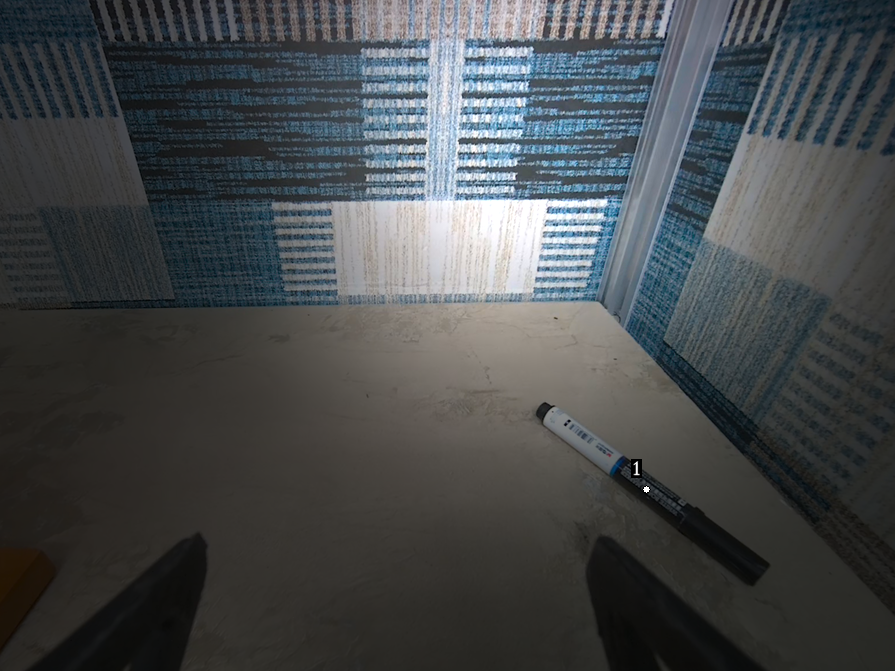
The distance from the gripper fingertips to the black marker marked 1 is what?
0.222 m

